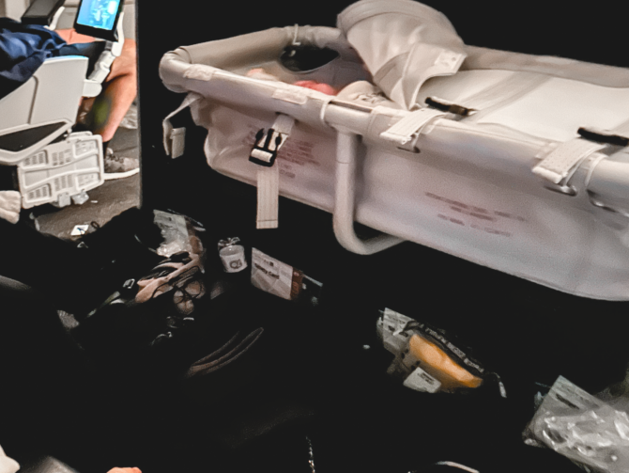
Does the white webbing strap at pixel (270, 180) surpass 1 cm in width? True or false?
true
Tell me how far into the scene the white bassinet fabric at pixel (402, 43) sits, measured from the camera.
113 cm
